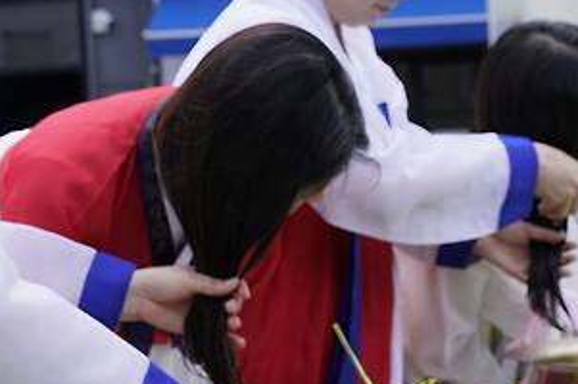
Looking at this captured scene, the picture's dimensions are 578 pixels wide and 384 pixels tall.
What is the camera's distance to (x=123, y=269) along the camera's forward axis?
1.58m

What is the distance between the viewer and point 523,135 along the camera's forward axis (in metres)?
2.11

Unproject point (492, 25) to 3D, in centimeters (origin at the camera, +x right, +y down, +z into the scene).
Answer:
(91, -74, 631)

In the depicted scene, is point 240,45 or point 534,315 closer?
point 240,45

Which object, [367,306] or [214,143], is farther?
[367,306]

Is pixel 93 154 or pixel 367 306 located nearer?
pixel 93 154

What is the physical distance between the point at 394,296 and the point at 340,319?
136mm

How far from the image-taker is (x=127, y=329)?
167cm

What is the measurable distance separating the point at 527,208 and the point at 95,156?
0.60m

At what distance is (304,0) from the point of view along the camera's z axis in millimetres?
2043

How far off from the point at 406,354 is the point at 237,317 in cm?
60

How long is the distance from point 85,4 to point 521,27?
893 cm

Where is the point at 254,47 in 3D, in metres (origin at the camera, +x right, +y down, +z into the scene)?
(-0.04, -0.16, 1.51)

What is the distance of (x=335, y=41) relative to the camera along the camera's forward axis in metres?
2.06

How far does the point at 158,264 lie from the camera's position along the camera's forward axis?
172 centimetres

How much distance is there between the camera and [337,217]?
1882 millimetres

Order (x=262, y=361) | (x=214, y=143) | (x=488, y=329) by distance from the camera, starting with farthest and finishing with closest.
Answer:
1. (x=488, y=329)
2. (x=262, y=361)
3. (x=214, y=143)

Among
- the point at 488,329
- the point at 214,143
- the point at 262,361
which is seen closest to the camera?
the point at 214,143

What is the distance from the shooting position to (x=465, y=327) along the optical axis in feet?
7.27

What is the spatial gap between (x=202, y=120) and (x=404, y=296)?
0.82m

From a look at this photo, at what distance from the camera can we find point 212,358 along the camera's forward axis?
1.55 m

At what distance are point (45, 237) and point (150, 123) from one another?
0.66 ft

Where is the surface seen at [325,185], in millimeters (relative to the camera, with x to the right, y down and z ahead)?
(39, -7, 1522)
